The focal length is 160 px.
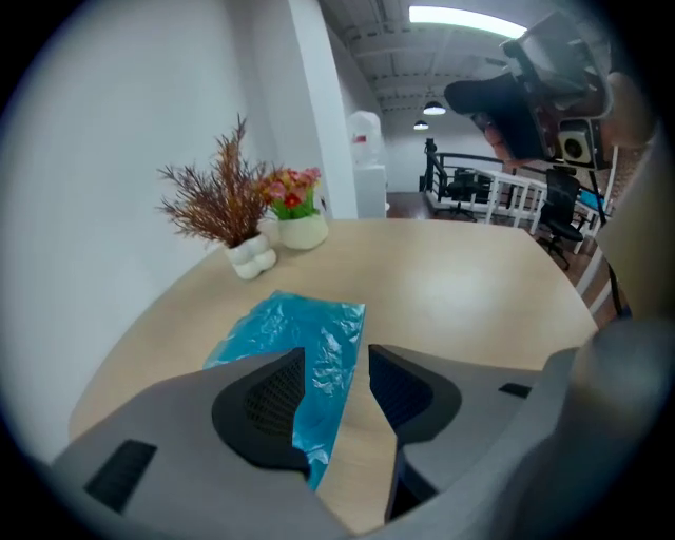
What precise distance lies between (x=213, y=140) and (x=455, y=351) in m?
0.900

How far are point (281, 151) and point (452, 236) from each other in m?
0.899

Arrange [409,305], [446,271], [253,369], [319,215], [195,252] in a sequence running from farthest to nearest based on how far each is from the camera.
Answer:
[195,252], [319,215], [446,271], [409,305], [253,369]

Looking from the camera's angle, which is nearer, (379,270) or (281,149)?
(379,270)

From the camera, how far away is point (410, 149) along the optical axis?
10.212ft

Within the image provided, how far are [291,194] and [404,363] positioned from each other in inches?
12.46

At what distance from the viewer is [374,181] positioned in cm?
128.1

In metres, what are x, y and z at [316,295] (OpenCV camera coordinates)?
(-0.030, 0.044, 0.257)

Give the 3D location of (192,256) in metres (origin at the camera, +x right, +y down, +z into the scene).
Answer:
(-0.507, -0.043, 0.451)

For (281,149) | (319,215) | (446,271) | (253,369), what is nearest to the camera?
(253,369)

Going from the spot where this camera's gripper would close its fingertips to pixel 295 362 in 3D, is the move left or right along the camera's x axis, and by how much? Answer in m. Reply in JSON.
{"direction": "left", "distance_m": 0.031}

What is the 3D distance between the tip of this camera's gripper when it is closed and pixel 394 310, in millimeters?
122

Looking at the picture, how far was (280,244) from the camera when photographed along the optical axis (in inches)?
17.36

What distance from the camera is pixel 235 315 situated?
0.812 feet

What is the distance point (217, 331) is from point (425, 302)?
333 millimetres

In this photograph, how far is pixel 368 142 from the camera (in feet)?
3.724

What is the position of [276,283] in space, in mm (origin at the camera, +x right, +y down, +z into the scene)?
(-115, 28, 301)

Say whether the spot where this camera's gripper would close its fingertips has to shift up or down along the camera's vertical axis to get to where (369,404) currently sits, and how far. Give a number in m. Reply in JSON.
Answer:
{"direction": "down", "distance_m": 0.077}

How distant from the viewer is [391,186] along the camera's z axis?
3.726 metres

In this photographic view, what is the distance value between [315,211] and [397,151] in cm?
430.7

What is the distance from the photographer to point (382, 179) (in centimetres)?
125.6

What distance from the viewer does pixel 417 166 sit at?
3.232 m

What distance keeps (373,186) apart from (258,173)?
1276 mm

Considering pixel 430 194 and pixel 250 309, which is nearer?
pixel 250 309

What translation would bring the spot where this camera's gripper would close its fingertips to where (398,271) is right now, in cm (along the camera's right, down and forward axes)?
(10.2, -4.9, 15.9)

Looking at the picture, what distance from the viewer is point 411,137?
2962 mm

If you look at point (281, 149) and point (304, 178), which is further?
point (281, 149)
